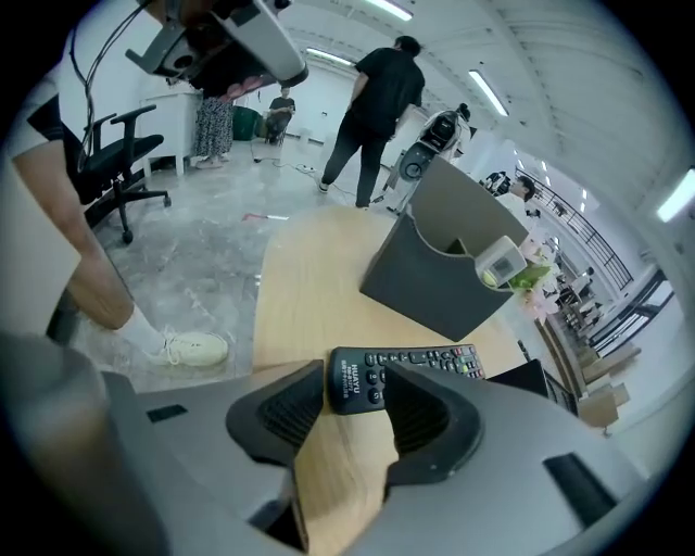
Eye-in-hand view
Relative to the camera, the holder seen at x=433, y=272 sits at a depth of 0.160 m.
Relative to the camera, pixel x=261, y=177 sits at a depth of 1.355 m.
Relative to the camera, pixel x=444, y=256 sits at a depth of 0.149 m.
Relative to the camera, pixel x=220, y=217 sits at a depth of 0.815 m.
